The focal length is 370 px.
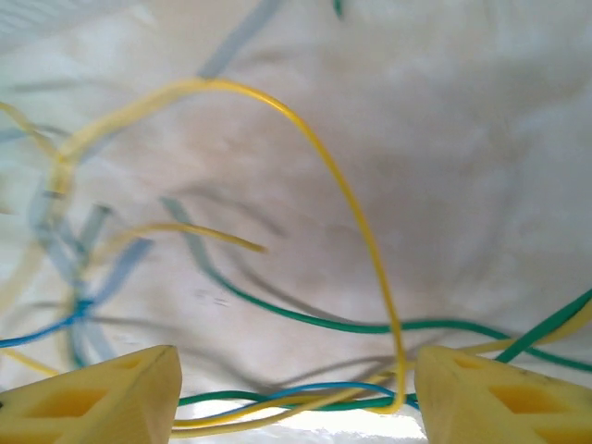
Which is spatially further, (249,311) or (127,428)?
(249,311)

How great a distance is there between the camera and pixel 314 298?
0.505 ft

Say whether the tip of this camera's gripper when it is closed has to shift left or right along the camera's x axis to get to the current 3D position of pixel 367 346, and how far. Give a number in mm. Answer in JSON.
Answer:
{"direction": "right", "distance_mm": 28}

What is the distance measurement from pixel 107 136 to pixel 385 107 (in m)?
0.141

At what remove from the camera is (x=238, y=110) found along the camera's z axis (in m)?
0.167

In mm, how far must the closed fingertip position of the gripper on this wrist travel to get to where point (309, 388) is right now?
69

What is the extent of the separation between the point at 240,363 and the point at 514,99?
155 mm

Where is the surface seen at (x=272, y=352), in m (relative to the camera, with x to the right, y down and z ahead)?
(-0.010, 0.056, 0.159)

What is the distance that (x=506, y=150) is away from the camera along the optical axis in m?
0.134

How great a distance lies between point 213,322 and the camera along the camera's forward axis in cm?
16.8

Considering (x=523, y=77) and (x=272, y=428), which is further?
(x=272, y=428)

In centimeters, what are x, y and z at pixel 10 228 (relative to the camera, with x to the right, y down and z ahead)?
(-16.6, 0.2, 20.9)

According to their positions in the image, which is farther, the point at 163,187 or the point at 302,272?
the point at 163,187

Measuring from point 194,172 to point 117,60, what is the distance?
0.257ft

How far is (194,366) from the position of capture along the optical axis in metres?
0.170

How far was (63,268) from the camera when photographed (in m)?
0.196

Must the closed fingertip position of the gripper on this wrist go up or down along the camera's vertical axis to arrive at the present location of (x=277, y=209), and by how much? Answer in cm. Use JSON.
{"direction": "up", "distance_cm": 4.3}

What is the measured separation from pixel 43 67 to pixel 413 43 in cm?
20.1

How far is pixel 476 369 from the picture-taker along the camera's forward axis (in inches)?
2.97

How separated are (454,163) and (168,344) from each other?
0.496ft

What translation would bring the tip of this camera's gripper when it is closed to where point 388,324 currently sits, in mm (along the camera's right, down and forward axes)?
(36, 4, 52)

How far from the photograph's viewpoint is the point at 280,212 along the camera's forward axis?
0.524 feet

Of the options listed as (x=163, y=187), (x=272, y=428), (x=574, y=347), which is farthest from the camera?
(x=163, y=187)

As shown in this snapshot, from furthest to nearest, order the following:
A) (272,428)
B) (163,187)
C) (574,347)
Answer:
(163,187)
(272,428)
(574,347)

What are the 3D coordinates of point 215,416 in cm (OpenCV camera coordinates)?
(-3.7, 8.8, 16.6)

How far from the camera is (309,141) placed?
157 millimetres

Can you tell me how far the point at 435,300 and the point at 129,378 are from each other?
4.34 inches
